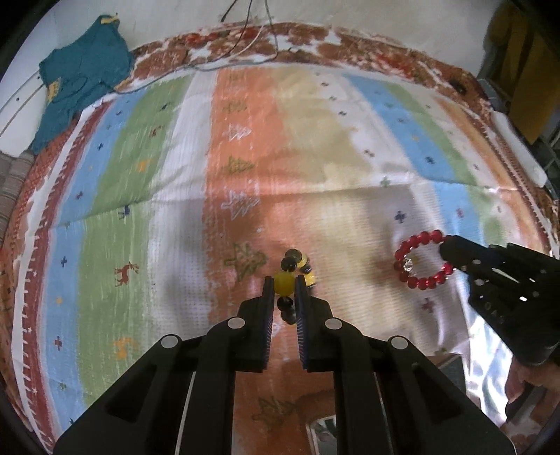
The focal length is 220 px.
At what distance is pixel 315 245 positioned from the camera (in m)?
0.223

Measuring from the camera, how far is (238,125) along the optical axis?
0.299 m

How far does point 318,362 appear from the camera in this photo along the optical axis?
0.203 feet

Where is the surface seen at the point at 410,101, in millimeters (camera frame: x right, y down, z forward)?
(337, -346, 426)

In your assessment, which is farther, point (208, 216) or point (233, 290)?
point (208, 216)

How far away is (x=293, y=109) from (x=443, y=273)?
0.330 meters

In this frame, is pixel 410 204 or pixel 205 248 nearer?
pixel 205 248

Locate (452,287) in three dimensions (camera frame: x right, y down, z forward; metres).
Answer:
(0.212, 0.071, 0.203)

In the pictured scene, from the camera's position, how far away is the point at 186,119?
301 mm

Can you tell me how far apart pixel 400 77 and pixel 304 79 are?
16.39 inches

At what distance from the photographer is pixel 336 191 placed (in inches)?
9.98

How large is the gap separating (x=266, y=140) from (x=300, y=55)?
1.420ft

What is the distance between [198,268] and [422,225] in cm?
27.2

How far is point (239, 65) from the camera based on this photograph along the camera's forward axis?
414mm

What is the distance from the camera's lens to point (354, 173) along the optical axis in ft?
0.884

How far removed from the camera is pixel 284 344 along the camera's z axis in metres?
0.174

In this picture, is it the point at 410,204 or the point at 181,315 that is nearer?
the point at 181,315
